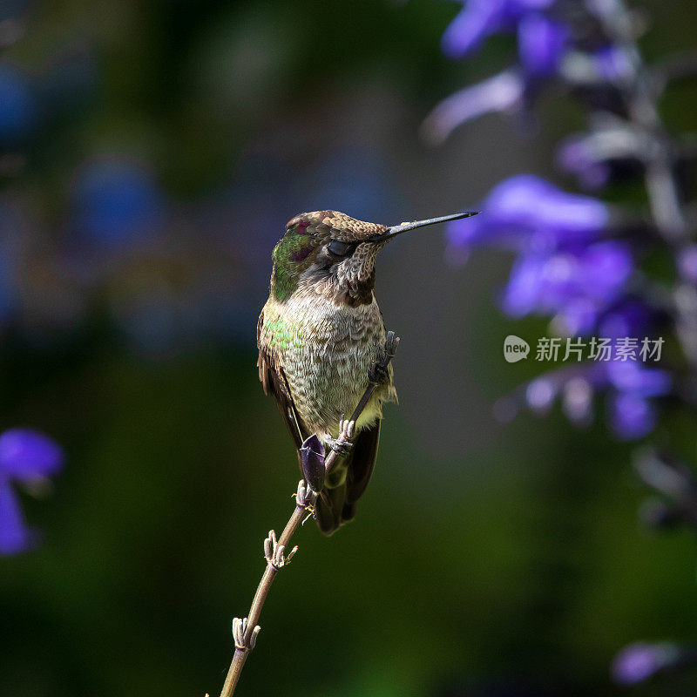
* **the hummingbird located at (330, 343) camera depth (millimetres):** 268
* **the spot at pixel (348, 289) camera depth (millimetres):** 260
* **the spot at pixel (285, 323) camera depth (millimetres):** 269
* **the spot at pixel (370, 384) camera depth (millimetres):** 267
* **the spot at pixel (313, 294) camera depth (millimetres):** 264
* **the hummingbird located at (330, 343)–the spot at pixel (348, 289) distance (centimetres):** 1.4
